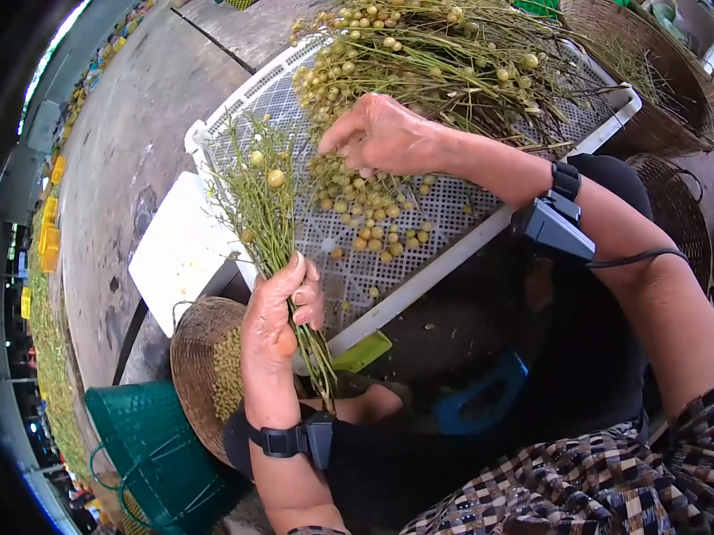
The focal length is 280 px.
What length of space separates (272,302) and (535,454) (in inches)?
11.98

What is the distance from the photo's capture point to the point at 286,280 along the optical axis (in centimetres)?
26.4

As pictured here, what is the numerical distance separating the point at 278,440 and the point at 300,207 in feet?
1.152

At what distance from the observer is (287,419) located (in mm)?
260

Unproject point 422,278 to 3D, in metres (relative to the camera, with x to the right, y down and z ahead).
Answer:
(0.085, 0.015, 0.350)

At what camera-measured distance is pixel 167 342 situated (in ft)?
2.390

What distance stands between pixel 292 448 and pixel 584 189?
37.9 cm

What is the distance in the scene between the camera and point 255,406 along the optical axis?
0.254 meters

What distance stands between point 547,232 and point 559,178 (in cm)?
5.2

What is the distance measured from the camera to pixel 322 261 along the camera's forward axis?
17.04 inches

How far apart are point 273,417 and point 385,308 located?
0.195 meters

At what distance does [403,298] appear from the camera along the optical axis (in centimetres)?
34.9

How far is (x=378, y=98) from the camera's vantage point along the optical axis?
0.202 m

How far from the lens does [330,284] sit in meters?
0.421

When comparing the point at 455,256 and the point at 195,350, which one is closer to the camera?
the point at 455,256

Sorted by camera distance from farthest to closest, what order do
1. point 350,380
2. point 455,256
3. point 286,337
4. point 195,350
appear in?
point 195,350 → point 350,380 → point 455,256 → point 286,337

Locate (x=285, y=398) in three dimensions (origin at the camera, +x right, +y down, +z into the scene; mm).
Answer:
(-82, 141, 268)

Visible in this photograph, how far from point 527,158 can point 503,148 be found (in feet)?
0.067

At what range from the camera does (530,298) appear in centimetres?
54.3

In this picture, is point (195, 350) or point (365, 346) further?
point (195, 350)

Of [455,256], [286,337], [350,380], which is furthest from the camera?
[350,380]

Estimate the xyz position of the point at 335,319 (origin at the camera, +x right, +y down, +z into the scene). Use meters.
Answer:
(-0.033, 0.080, 0.414)
